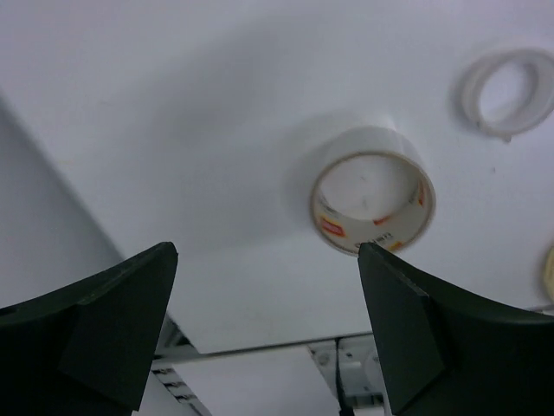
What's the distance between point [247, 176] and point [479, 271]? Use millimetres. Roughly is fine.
around 216 mm
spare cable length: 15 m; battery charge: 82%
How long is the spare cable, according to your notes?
15 m
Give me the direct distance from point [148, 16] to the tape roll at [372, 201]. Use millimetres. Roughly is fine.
around 216 mm
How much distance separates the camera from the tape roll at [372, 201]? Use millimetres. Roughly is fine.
around 276 mm
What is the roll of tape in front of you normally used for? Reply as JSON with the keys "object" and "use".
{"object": "roll of tape", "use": "sealing boxes and sticking things together"}
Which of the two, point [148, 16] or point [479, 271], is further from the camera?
point [479, 271]
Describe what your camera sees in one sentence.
Two black gripper fingers reach over a white tabletop where a wide roll of tape lies near the middle, with a smaller white ring to its upper right and part of a yellowish object at the right edge.
